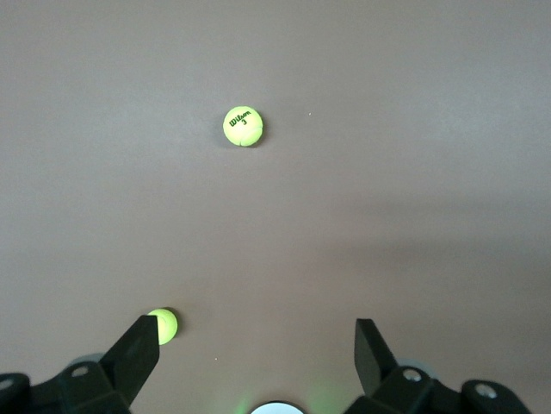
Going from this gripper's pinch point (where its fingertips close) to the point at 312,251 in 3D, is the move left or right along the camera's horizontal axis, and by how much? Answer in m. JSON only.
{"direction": "right", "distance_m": 0.077}

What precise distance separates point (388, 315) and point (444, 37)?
0.533 metres

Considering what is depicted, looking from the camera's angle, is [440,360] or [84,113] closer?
[84,113]

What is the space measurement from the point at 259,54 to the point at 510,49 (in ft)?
1.472

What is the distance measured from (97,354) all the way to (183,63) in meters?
0.611

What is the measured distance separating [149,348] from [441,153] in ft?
2.046

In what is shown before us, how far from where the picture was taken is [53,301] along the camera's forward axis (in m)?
0.694

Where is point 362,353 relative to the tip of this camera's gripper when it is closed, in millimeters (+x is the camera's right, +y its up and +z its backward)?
(47, -1, 18)

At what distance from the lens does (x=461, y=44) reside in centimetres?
59.2

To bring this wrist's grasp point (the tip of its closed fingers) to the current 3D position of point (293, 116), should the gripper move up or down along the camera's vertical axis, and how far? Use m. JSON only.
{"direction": "up", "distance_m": 0.237}

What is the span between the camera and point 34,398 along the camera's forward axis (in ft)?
0.332

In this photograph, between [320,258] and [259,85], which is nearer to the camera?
[259,85]

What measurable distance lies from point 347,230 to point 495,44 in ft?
1.393

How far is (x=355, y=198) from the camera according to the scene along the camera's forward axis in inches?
25.25

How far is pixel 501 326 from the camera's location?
2.203ft

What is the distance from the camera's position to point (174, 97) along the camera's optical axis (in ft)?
2.042

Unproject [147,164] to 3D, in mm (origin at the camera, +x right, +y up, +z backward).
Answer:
(-252, 90, -643)

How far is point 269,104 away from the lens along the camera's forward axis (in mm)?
619

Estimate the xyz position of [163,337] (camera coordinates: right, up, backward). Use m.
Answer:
(-0.224, -0.247, -0.646)

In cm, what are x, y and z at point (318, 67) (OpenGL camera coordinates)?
(7.3, 26.0, -60.6)

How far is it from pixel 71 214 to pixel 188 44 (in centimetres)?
40.2

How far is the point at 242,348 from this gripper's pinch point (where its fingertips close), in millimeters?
582

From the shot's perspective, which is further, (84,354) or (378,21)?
(84,354)

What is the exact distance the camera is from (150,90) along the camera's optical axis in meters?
0.622

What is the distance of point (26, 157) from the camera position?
0.648 meters
